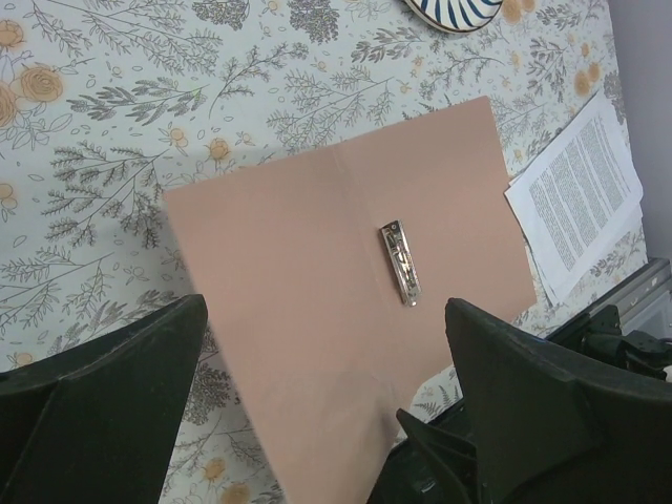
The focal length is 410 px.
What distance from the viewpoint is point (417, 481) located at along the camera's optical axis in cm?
51.3

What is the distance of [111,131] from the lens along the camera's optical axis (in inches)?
13.43

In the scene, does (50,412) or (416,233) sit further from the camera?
(416,233)

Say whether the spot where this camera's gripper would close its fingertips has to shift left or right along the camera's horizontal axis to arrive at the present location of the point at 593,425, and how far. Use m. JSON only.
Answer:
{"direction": "right", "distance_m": 0.045}

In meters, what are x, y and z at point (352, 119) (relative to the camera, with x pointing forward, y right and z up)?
(0.448, 0.027, 0.149)

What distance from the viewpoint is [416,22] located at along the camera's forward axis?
48.4cm

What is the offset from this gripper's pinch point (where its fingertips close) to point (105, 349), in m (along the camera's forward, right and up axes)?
(-0.057, -0.049, -0.003)

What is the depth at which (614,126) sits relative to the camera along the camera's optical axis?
683 millimetres

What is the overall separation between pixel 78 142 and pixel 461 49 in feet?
1.48

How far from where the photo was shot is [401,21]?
18.65 inches

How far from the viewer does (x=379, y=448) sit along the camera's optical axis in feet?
1.41

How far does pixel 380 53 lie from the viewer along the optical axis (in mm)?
462

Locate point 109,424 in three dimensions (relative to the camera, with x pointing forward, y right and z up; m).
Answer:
(0.086, -0.046, -0.035)

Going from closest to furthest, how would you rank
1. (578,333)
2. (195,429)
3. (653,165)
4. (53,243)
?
1. (53,243)
2. (195,429)
3. (578,333)
4. (653,165)

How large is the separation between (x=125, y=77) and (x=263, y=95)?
0.399ft

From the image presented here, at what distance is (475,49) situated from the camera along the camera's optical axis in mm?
530

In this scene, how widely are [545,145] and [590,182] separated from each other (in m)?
0.12

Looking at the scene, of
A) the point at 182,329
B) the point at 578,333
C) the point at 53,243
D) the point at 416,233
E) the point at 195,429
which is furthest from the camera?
the point at 578,333

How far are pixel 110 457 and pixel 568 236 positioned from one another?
69.5 cm

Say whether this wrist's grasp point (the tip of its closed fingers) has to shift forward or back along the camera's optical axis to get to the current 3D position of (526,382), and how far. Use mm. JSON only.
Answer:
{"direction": "back", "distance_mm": 61}

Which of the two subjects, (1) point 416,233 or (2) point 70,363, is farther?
(1) point 416,233

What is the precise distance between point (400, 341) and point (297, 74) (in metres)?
0.32

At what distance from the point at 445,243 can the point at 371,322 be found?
0.483 ft

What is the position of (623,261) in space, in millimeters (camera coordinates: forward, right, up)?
(715, 519, -10)

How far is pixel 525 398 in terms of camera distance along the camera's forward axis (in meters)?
0.09

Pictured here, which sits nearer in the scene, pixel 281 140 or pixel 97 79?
pixel 97 79

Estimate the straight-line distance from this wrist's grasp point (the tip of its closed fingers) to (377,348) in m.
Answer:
0.33
